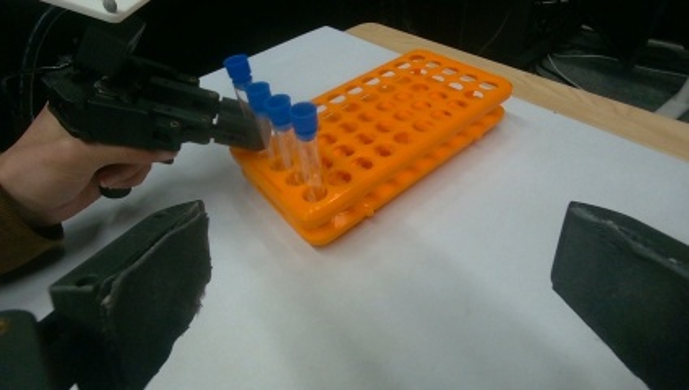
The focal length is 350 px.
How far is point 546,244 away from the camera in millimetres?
258

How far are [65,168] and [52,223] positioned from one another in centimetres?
6.4

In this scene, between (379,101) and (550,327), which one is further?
(379,101)

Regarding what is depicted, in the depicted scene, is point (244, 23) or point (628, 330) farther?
point (244, 23)

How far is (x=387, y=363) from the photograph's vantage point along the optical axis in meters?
0.212

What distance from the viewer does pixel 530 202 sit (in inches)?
11.31

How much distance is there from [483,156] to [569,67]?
5.489 ft

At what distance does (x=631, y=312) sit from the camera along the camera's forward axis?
6.5 centimetres

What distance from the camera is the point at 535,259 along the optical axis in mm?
251

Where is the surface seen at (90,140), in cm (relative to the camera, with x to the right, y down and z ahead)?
(-16.6, -3.5, 22.9)

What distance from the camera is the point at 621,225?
0.070 metres

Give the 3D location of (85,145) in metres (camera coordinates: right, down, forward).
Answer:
(-0.169, -0.032, 0.230)

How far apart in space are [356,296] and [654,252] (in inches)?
7.80

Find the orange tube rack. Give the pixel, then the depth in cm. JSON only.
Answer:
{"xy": [407, 122], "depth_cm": 30.0}

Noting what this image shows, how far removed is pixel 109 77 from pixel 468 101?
0.910ft

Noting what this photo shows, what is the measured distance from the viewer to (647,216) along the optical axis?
0.265m

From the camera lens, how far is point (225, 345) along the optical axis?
0.230m

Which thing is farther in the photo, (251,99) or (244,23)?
(244,23)
